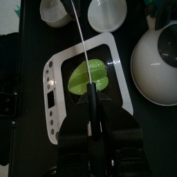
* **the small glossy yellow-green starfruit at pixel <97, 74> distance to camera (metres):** 0.212
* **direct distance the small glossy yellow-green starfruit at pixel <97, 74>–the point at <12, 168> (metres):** 0.265
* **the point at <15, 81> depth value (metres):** 0.310
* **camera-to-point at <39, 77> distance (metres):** 0.298
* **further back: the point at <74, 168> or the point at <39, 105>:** point at <39, 105>
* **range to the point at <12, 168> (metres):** 0.259
